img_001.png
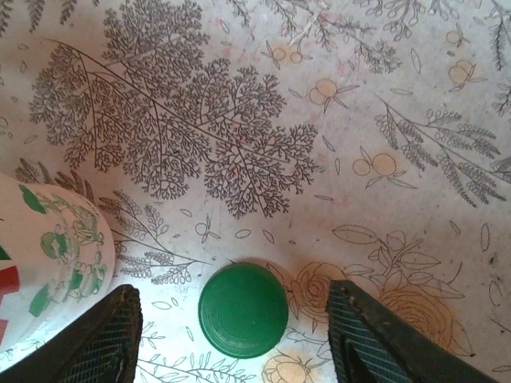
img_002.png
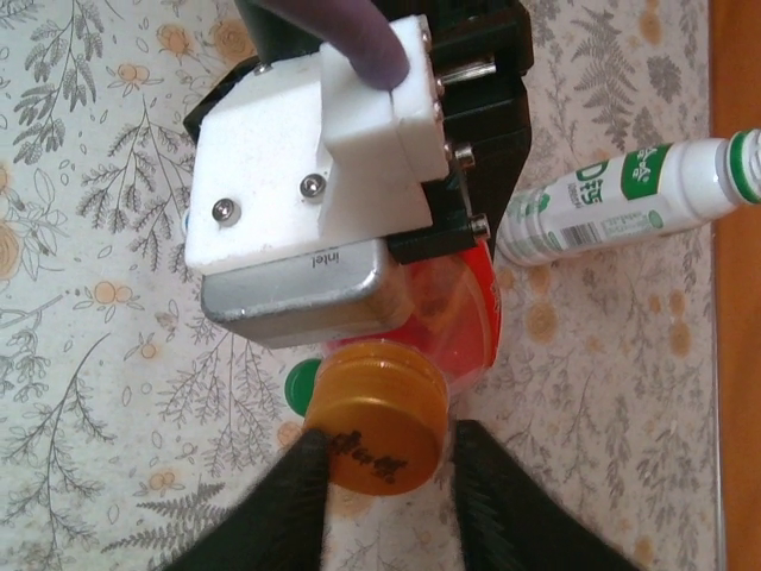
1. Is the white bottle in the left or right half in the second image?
right
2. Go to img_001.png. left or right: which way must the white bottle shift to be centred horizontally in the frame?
right
